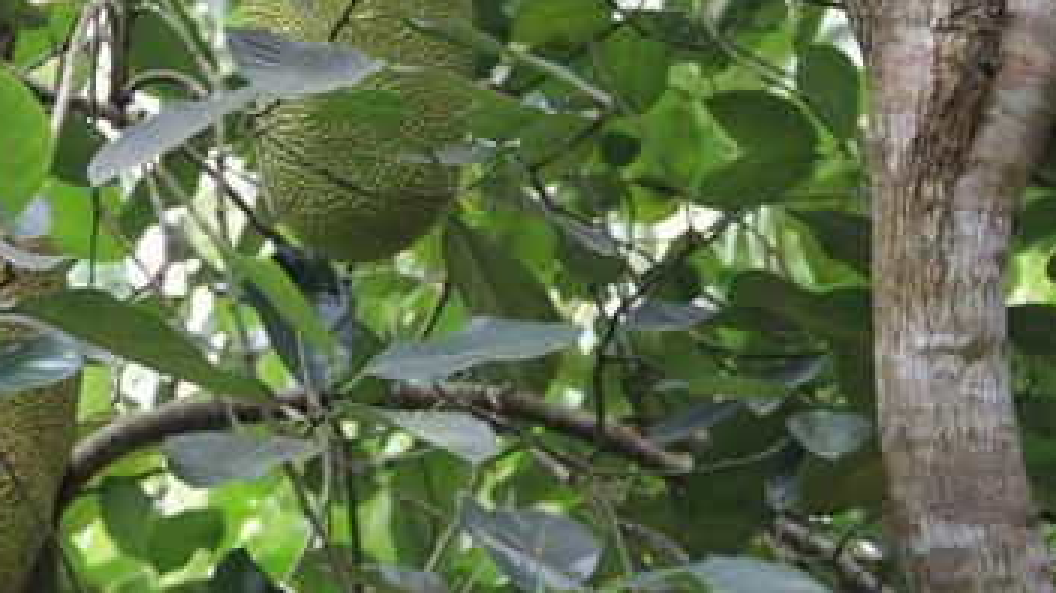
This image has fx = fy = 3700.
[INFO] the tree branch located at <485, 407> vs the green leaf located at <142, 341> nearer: the green leaf
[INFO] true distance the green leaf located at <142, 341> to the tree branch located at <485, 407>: 1.09m
